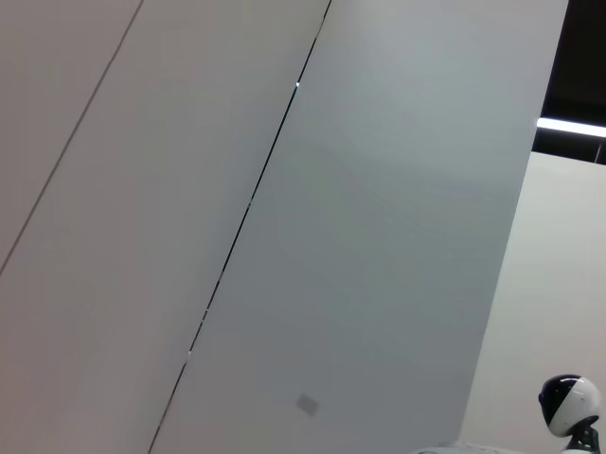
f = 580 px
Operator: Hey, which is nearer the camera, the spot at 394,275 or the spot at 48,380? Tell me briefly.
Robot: The spot at 48,380 sits closer.
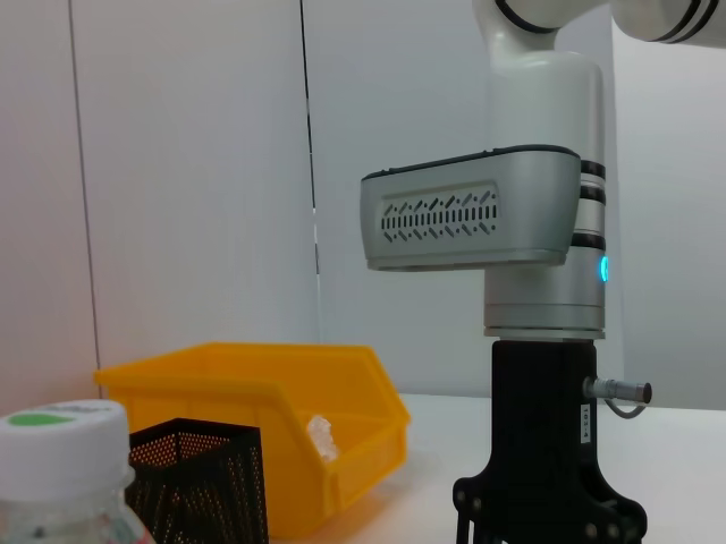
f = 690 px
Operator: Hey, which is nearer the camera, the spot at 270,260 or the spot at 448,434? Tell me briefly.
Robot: The spot at 448,434 sits closer.
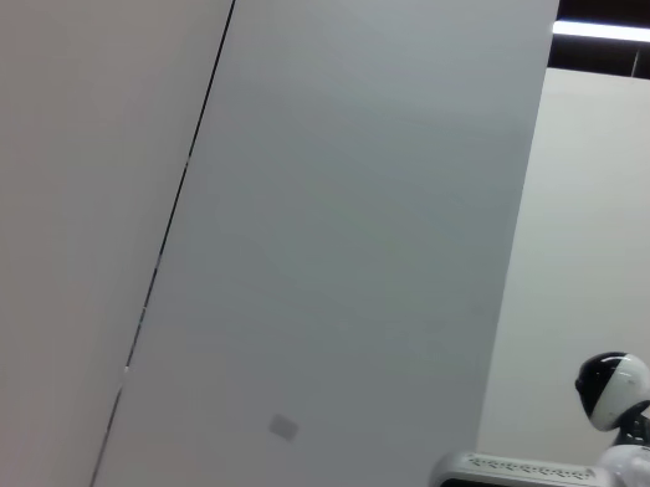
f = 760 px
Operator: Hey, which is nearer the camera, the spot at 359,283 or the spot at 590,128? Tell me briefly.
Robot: The spot at 359,283 sits closer.
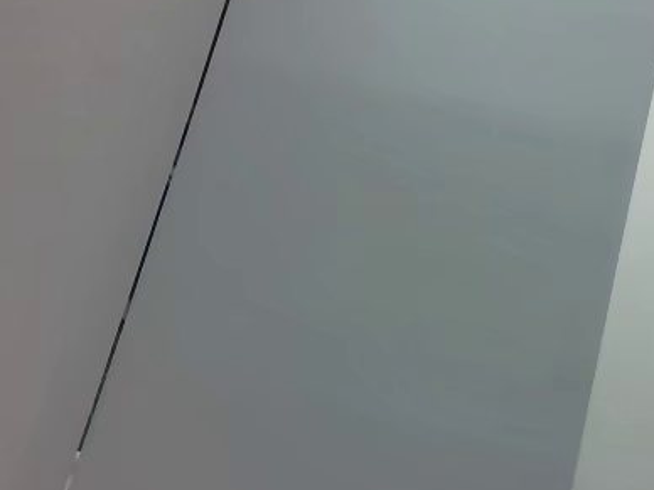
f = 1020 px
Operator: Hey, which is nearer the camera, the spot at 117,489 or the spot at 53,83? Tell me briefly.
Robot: The spot at 53,83 sits closer.
